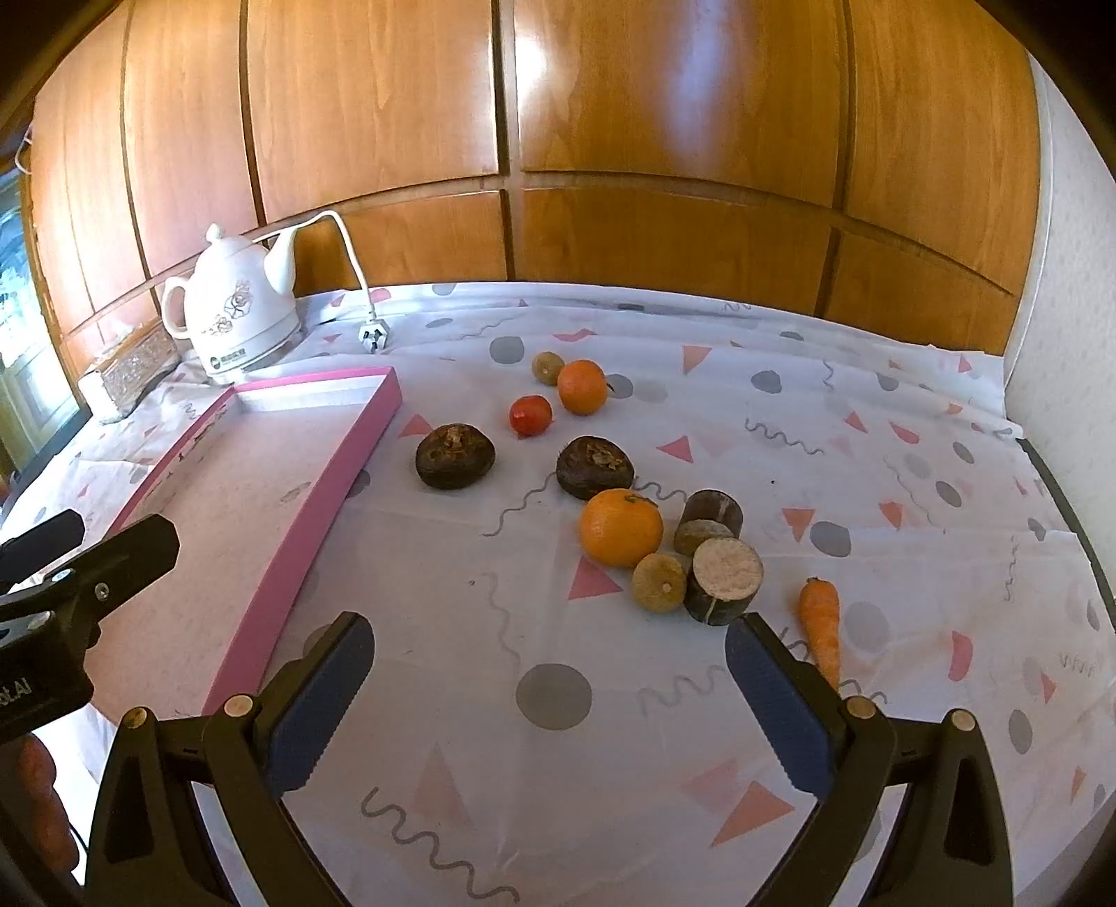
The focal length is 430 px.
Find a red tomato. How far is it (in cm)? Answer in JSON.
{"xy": [531, 416], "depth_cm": 28.1}
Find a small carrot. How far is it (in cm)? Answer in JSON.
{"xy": [822, 621], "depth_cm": 16.4}
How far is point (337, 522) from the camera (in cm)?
22.9
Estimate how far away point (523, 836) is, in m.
0.114
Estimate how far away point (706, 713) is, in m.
0.150
